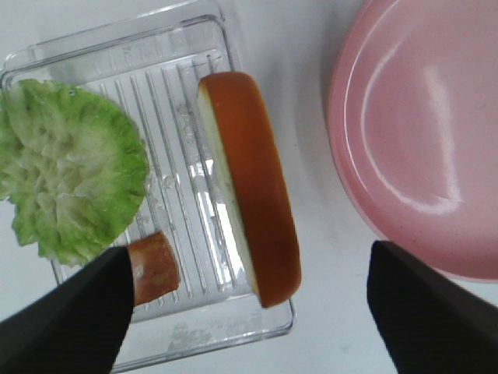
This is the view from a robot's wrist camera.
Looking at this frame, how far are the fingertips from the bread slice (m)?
0.019 meters.
